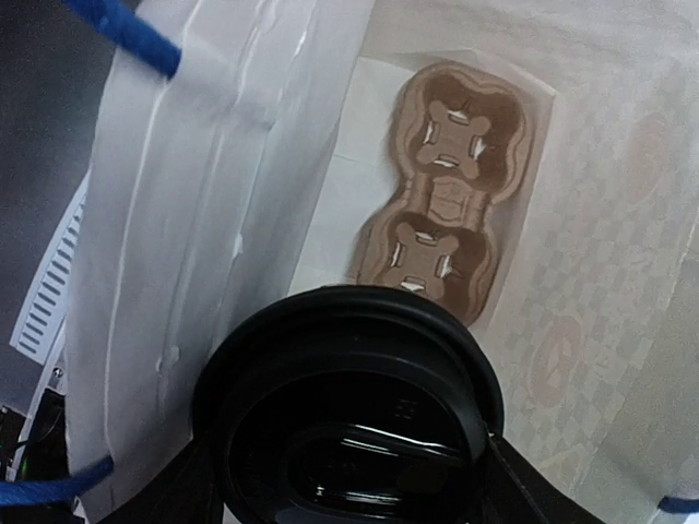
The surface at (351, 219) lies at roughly 33.2 cm from the camera.
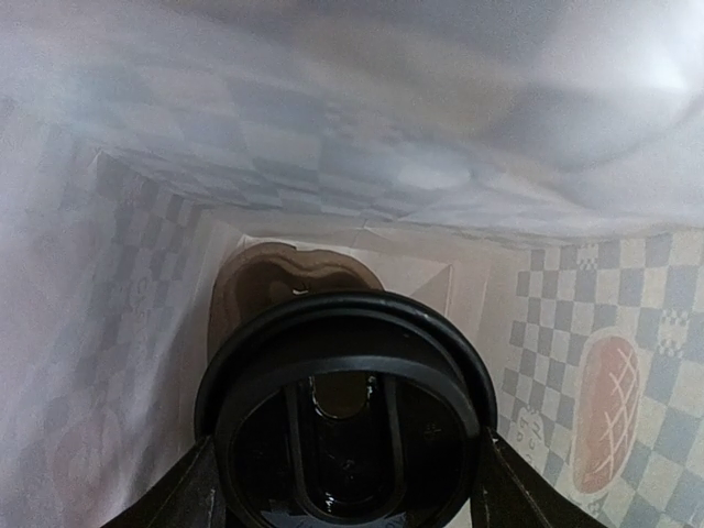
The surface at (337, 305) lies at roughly 9.2 cm from the camera.
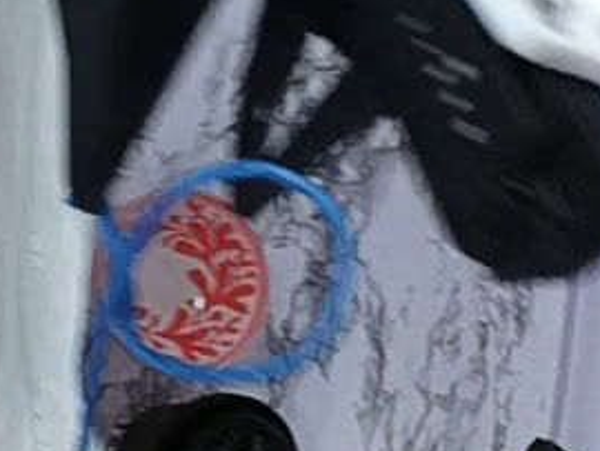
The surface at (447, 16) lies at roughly 10.8 cm from the camera.
